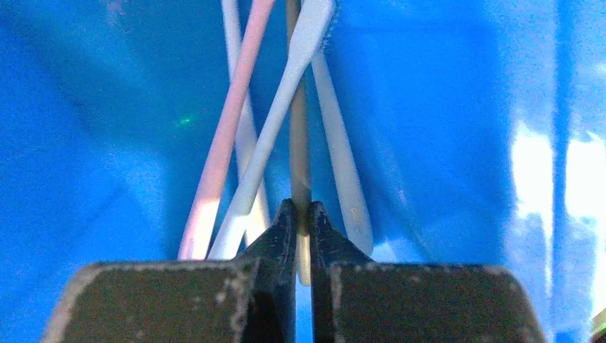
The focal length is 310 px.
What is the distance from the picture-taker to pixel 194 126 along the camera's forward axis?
152 millimetres

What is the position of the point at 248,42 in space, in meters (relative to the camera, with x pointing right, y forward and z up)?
(-0.025, 0.135, 0.058)

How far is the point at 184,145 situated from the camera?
0.155 m

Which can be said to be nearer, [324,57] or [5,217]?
[5,217]

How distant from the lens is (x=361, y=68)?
151 mm

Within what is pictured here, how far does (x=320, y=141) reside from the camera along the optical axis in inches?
6.43

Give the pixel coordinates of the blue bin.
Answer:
(443, 143)

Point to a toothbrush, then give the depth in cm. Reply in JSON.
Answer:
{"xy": [300, 172], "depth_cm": 13.4}

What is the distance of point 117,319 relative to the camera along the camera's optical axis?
0.101ft

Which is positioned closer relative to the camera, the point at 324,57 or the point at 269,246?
the point at 269,246

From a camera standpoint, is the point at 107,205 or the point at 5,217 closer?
the point at 5,217

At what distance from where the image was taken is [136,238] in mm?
160

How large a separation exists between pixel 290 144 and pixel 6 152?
10.2cm

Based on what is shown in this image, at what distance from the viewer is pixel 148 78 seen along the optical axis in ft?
0.459

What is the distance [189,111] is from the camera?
0.149 meters

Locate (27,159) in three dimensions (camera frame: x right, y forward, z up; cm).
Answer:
(-10.4, 11.3, 0.5)

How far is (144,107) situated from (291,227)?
0.308ft

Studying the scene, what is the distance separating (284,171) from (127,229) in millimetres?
86

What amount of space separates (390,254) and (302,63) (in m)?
0.132
